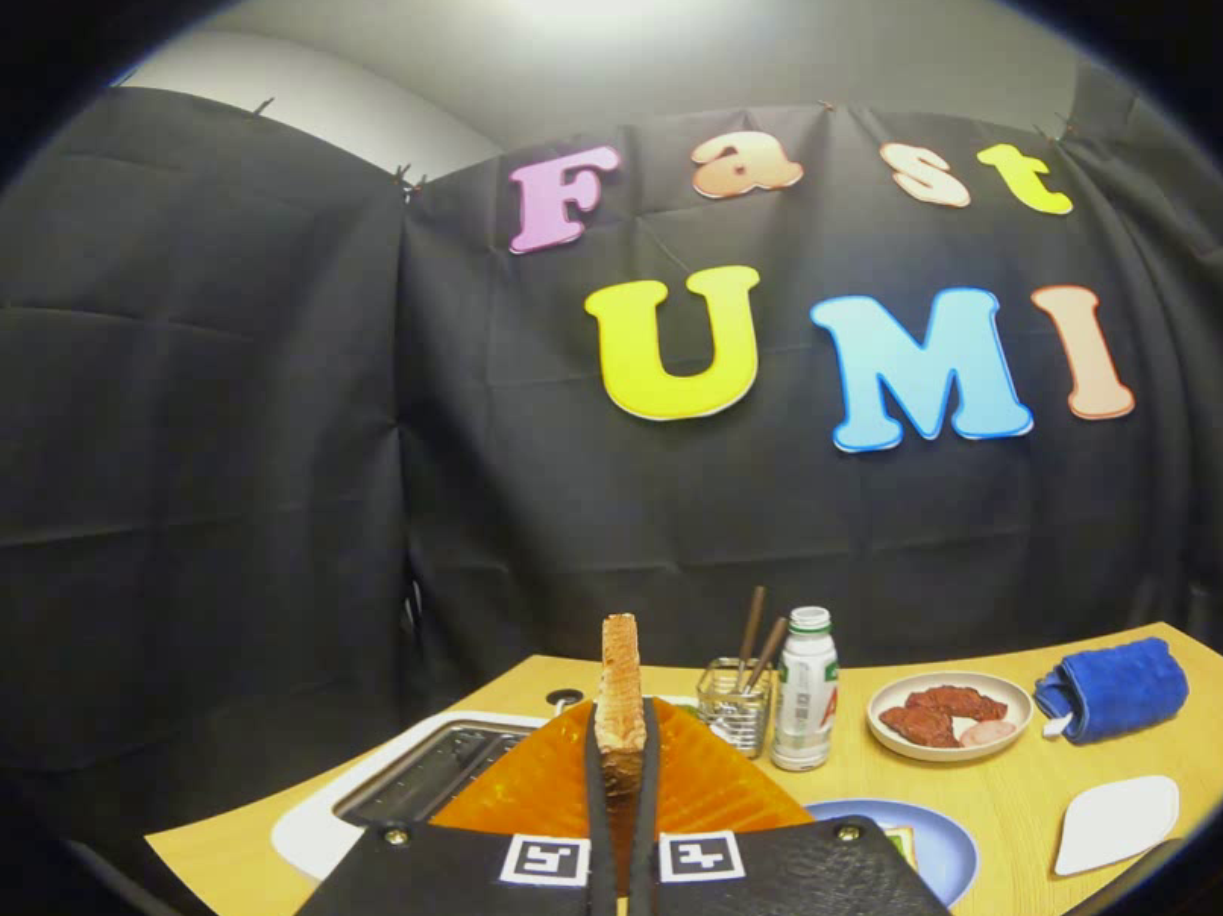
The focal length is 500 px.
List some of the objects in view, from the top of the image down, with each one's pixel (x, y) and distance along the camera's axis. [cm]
1. blue foam letter: [961, 345]; 65.4 cm
2. yellow foam letter: [635, 375]; 86.8 cm
3. red meat: [970, 702]; 44.8 cm
4. glass cup: [736, 715]; 49.7 cm
5. white bottle: [804, 716]; 42.1 cm
6. red meat: [920, 725]; 43.6 cm

